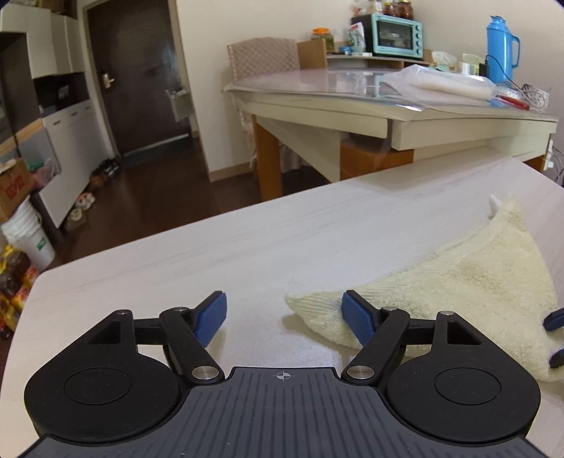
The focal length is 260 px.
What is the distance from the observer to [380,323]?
96 mm

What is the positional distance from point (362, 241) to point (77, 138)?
263.4 cm

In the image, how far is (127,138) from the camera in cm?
257.1

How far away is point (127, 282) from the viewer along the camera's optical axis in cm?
20.7

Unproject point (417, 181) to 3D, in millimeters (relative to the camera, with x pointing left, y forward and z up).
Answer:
(-169, 294, 62)

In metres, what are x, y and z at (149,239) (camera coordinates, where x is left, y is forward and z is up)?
(0.141, 0.257, -0.008)

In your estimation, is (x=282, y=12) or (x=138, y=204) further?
(x=138, y=204)

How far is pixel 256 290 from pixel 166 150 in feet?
9.269

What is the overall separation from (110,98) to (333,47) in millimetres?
2493

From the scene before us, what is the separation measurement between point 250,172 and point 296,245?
168.6 cm

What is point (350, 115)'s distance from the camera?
310mm

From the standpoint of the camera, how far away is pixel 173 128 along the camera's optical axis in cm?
265.7

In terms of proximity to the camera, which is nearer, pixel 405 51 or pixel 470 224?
pixel 470 224

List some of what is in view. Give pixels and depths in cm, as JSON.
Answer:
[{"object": "white table", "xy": [247, 246], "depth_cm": 23.2}, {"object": "dining table", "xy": [388, 105], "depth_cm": 27.4}, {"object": "cream towel", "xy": [455, 282], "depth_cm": 15.1}]

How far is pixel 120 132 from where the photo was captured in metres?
2.510

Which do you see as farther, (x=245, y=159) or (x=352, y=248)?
(x=245, y=159)

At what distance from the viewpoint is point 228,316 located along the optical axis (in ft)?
0.567

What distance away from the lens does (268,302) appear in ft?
0.588
